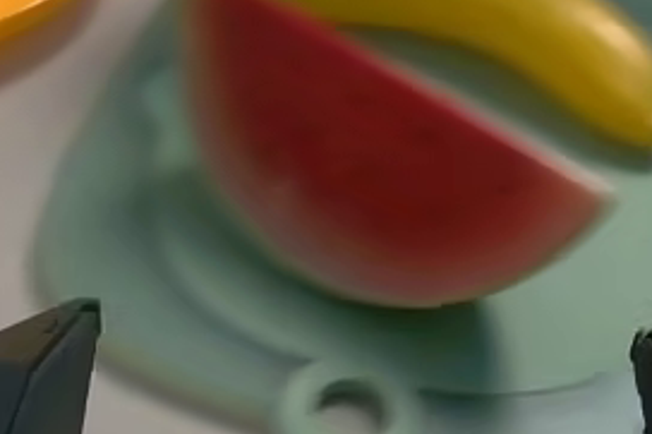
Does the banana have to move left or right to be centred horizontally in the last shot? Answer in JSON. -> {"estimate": "left"}
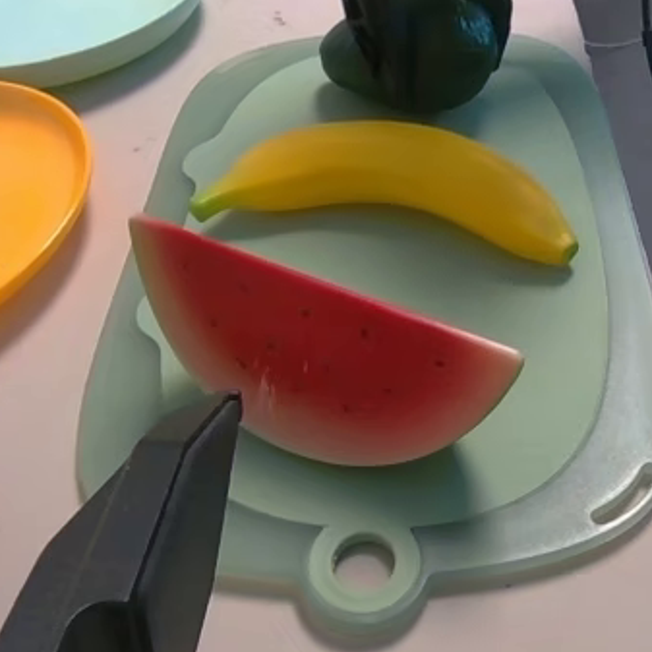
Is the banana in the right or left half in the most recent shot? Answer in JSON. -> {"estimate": "right"}
